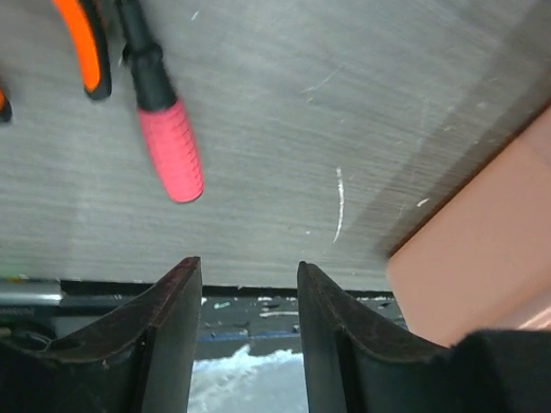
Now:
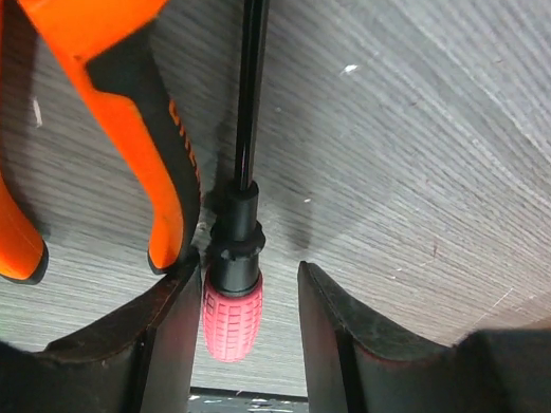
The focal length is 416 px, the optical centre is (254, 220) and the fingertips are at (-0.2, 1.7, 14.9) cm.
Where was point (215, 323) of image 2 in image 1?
[152, 150]
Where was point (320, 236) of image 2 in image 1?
[220, 49]
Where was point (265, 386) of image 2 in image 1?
[261, 275]
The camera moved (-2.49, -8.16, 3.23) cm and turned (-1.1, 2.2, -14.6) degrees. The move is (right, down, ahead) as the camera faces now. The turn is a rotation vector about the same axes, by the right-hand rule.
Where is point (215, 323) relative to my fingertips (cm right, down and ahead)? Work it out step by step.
Same point in image 1: (152, 150)
Lens distortion: small
Corrected for the turn = (152, 150) rotated by (1.1, -2.2, 14.6) degrees = (157, 115)
Shift in y = 115 - 323 = -208 px
Pixels from centre = 115 - 220 = -105 px
Depth = (focal length * move down - pixels from centre * move ahead) / shift = (416 * (-8.16) - (-105) * 3.23) / (-208) = (-3394.56 - (-339.15)) / (-208) = -3055.41 / (-208) = 14.7 cm
Right of the camera = (x - centre x) * depth / focal length = (215 - 254) * 14.7 / 416 = -1.4 cm
Down from the camera = (y - centre y) * depth / focal length = (323 - 220) * 14.7 / 416 = 3.6 cm
From the fingertips = (right, down, depth) - fingertips = (-1.4, 3.6, 14.7) - (-0.2, 1.7, 14.9) = (-1.2, 1.9, -0.2) cm
Would the fingertips close on that exact spot? maybe
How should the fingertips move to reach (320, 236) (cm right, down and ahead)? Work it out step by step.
Same point in image 1: (220, 49)
Lens distortion: small
Corrected for the turn = (220, 49) rotated by (1.1, -2.2, 14.6) degrees = (249, 34)
Shift in y = 34 - 236 = -202 px
Pixels from centre = 34 - 220 = -186 px
Depth = (focal length * move down - pixels from centre * move ahead) / shift = (416 * (-8.16) - (-186) * 3.23) / (-202) = (-3394.56 - (-600.78)) / (-202) = -2793.78 / (-202) = 13.8 cm
Right of the camera = (x - centre x) * depth / focal length = (320 - 254) * 13.8 / 416 = 2.2 cm
Down from the camera = (y - centre y) * depth / focal length = (236 - 220) * 13.8 / 416 = 0.5 cm
From the fingertips = (right, down, depth) - fingertips = (2.2, 0.5, 13.8) - (-0.2, 1.7, 14.9) = (2.4, -1.2, -1.1) cm
Would the fingertips close on that exact spot? maybe
